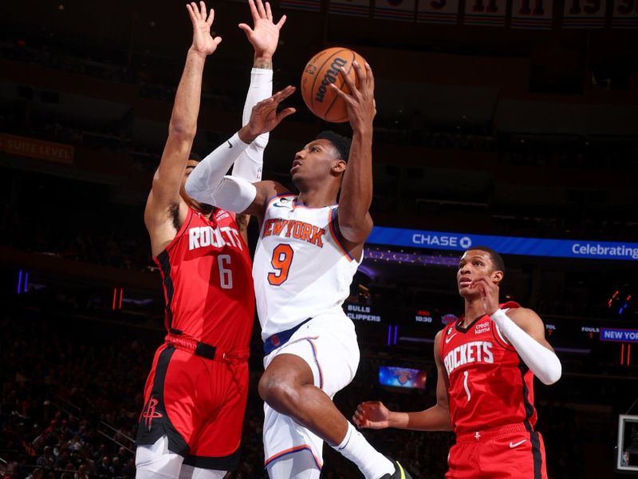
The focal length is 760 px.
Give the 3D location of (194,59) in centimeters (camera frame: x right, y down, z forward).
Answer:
(-84, -122, 512)

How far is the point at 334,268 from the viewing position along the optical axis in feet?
15.3

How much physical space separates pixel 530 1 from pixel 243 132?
87.9ft

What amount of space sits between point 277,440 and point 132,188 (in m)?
24.5

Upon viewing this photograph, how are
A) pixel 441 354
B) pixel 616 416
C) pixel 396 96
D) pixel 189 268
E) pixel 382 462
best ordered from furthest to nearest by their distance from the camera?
pixel 396 96 → pixel 616 416 → pixel 441 354 → pixel 189 268 → pixel 382 462

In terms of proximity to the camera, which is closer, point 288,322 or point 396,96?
point 288,322

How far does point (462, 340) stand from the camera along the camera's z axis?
5.78 m

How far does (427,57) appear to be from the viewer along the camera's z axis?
1104 inches

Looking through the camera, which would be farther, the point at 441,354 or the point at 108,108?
the point at 108,108

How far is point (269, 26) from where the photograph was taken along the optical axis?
220 inches

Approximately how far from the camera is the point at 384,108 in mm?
30906

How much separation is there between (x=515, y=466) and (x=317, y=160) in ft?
8.20

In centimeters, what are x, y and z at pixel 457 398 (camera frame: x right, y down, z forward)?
(103, 118, 561)

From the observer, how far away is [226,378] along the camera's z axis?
15.8ft

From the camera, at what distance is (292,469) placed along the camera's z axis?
4.20 m

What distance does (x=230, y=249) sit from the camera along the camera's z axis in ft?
16.8

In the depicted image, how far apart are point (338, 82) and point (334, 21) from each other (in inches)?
1012

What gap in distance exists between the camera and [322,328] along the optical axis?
445cm

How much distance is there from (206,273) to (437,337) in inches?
88.2

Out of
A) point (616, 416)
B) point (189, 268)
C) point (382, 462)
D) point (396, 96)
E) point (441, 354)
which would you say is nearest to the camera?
point (382, 462)

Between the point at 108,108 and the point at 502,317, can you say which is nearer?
the point at 502,317

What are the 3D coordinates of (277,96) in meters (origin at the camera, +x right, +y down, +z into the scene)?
(-0.25, -0.88, 4.62)

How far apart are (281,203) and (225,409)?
137 cm
